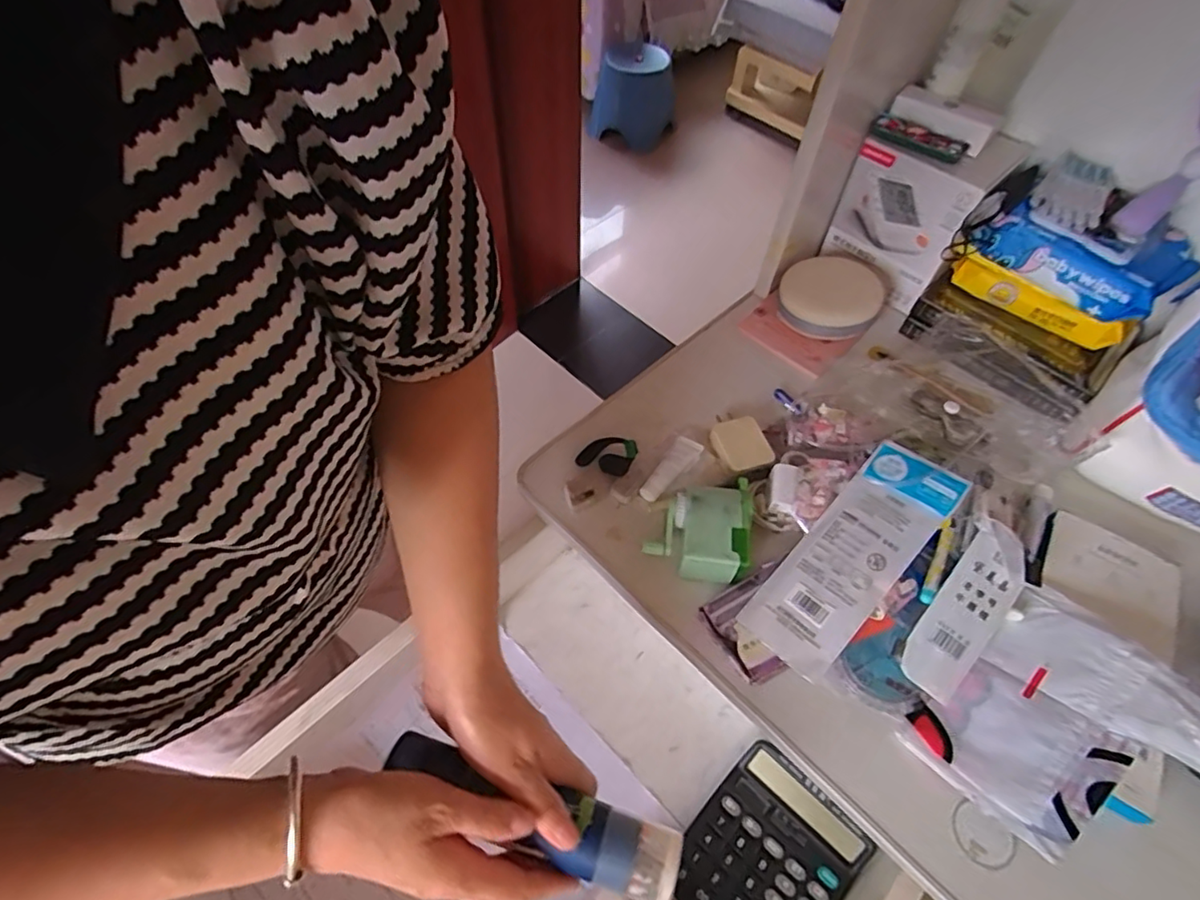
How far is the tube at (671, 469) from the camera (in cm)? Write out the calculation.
Edge pixels: (694, 439), (649, 503)
Actual size ≈ 7.2 cm
Apparent size = sqrt((694 - 649)^2 + (503 - 439)^2) = 78 px
Focal length ≈ 590 px
Depth = focal length * actual size / apparent size = 590 * 7.2 / 78 = 54.5 cm
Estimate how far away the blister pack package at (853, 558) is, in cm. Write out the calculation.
Edge pixels: (928, 460), (773, 655)
Actual size ≈ 19.7 cm
Apparent size = sqrt((928 - 773)^2 + (655 - 460)^2) = 249 px
Depth = focal length * actual size / apparent size = 590 * 19.7 / 249 = 46.7 cm
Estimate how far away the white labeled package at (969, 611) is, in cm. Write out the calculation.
Edge pixels: (1014, 534), (919, 687)
Actual size ≈ 14.2 cm
Apparent size = sqrt((1014 - 919)^2 + (687 - 534)^2) = 180 px
Depth = focal length * actual size / apparent size = 590 * 14.2 / 180 = 46.5 cm
